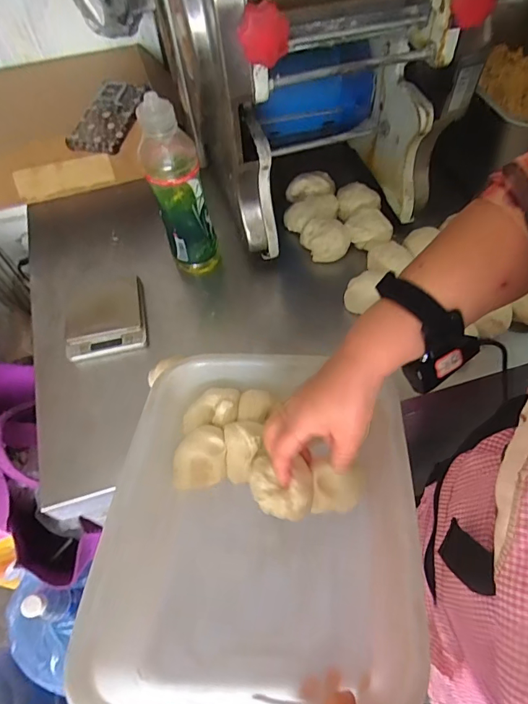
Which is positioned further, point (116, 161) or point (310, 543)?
point (116, 161)

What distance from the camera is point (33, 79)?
35.21 inches

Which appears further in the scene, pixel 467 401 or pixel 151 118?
pixel 467 401

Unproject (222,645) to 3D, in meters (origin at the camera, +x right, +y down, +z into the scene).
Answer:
(-0.036, 0.269, 0.377)

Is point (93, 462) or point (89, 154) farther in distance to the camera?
point (89, 154)

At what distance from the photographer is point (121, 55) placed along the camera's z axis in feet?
2.958

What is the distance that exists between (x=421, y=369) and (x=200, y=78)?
0.386 m

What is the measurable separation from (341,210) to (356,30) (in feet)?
0.801

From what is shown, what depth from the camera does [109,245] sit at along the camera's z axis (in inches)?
29.48

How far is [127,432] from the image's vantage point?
1.933ft

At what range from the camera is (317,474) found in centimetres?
41.7

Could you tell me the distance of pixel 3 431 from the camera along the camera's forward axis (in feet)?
2.059

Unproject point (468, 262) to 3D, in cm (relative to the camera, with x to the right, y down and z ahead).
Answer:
(15.9, -6.5, 33.1)

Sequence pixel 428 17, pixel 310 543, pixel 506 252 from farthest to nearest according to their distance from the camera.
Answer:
pixel 428 17, pixel 310 543, pixel 506 252

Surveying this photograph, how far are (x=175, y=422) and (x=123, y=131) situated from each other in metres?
0.478

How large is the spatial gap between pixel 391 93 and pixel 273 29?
301mm

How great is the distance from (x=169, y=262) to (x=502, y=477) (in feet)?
1.910

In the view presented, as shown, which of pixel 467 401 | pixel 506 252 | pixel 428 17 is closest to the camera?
pixel 506 252

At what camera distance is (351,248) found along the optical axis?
694 millimetres

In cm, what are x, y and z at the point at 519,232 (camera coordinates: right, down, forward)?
(19.2, -8.5, 32.0)

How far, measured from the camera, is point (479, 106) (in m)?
0.639

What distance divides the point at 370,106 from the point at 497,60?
27.9 centimetres

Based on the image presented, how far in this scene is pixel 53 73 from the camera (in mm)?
901
